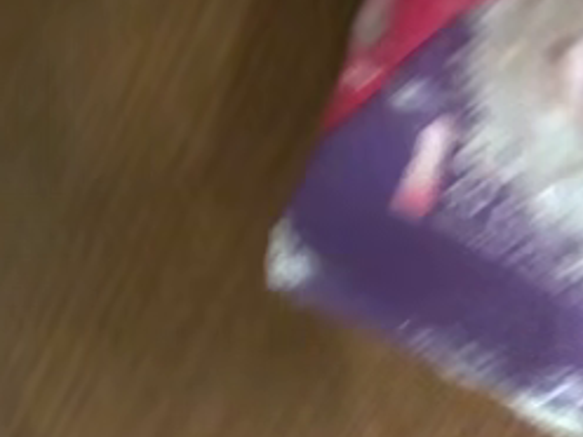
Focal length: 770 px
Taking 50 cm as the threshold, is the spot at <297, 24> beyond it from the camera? No.
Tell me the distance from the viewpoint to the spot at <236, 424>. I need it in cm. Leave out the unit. 21.3
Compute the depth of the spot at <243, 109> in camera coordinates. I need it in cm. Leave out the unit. 20.4
